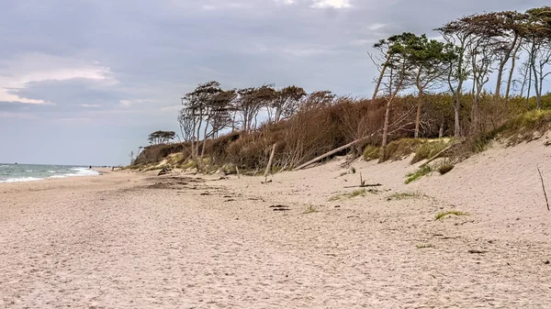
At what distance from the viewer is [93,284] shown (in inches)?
203

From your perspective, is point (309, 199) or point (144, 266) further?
point (309, 199)

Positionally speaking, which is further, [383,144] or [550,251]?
[383,144]

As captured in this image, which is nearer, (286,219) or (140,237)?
(140,237)

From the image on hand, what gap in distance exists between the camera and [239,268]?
232 inches

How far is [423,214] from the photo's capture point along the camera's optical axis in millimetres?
9930

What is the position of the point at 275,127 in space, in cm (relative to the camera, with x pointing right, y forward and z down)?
(-4, 3625, -229)

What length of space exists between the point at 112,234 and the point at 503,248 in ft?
23.7

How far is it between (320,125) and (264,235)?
23.3m

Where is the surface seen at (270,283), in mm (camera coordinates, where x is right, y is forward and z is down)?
(-61, 5125, 1573)

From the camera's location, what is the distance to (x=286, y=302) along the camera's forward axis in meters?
4.45

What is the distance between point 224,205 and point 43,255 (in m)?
7.48

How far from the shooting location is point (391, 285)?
4.93 metres

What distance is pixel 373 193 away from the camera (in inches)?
545

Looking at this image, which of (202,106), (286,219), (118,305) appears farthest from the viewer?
(202,106)

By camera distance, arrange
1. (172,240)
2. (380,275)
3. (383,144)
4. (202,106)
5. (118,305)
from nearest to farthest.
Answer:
1. (118,305)
2. (380,275)
3. (172,240)
4. (383,144)
5. (202,106)

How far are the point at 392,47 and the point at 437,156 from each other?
8347 mm

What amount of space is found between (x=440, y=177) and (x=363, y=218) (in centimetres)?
569

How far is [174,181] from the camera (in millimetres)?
31172

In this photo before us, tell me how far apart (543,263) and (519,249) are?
790 millimetres

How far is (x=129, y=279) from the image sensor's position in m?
5.38

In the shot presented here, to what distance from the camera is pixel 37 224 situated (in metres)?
10.4

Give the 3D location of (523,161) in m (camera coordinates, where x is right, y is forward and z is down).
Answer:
(7.34, 12.46, 0.22)
